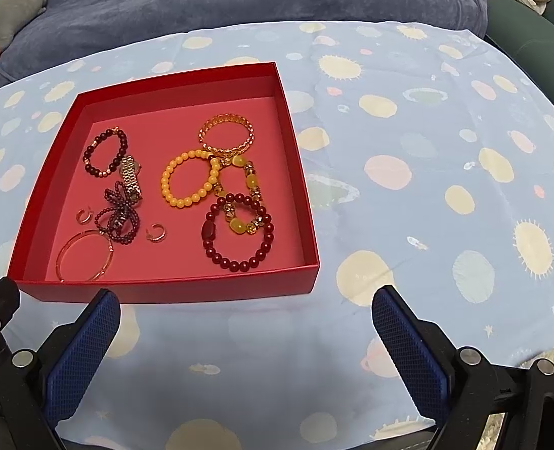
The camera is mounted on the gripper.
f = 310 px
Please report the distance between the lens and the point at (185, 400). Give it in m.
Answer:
Around 0.186 m.
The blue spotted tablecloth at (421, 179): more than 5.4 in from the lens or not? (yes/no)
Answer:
Yes
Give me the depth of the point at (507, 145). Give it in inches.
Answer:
About 12.3 in from the camera.
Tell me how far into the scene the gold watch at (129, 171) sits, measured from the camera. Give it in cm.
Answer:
I'd say 27.8 cm.
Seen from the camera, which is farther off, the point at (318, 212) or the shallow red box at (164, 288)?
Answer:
That would be the point at (318, 212).
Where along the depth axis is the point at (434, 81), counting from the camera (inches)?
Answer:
The depth is 14.9 in.
